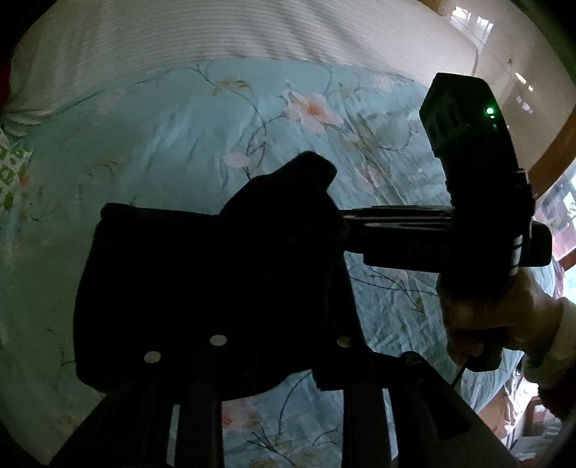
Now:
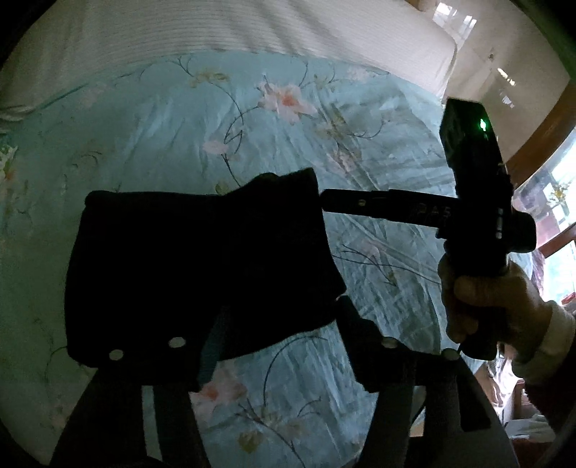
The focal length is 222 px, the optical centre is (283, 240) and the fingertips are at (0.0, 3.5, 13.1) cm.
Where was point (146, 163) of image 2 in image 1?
[164, 174]
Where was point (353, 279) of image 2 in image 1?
[380, 305]
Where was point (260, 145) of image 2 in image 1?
[283, 159]
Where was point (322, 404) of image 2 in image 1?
[338, 433]
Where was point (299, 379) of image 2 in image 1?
[317, 409]
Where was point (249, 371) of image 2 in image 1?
[266, 400]
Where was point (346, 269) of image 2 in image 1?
[373, 295]
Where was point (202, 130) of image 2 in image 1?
[222, 141]
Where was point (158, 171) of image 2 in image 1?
[176, 184]
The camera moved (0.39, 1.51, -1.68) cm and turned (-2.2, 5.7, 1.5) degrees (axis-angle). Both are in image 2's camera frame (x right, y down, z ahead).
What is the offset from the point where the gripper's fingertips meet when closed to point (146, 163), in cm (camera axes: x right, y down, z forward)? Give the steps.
Match in image 1: (164, 174)
Lens distortion: too large to triangulate
Depth: about 24.6 cm
Right of the camera: about -18.6 cm
Down from the camera: about -10.4 cm
From the fingertips = (right, down, depth) - fingertips = (-18.6, -10.4, 24.6) - (0.0, 3.5, 13.1) = (-18.6, -13.9, 11.5) cm
Between the fingers? no
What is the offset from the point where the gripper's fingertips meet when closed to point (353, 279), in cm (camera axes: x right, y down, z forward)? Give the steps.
Match in image 1: (380, 305)
Lens distortion: too large to triangulate
Depth: about 23.5 cm
Right of the camera: about 7.7 cm
Down from the camera: about 4.3 cm
From the fingertips = (right, down, depth) - fingertips = (7.7, 4.3, 23.5) - (0.0, 3.5, 13.1) = (7.7, 0.8, 10.4) cm
Between the fingers? no
